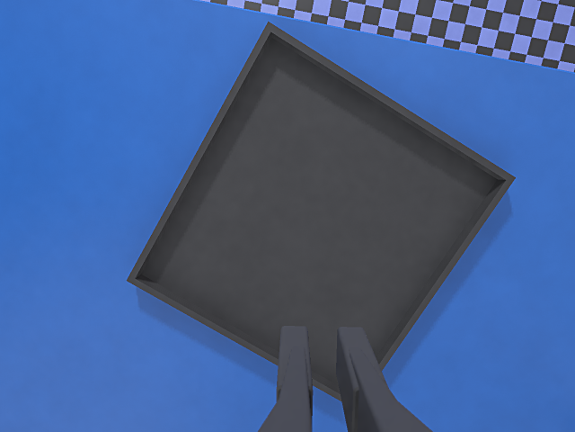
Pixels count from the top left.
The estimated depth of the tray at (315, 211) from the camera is 14 in.
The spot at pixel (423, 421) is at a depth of 16 in.
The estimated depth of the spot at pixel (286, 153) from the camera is 14 in.
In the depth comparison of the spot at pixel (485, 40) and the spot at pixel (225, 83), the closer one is the spot at pixel (225, 83).
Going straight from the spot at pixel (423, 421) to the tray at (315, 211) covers 10 in.
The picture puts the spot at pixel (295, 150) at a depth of 14 in.
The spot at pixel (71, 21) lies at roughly 13 in from the camera.
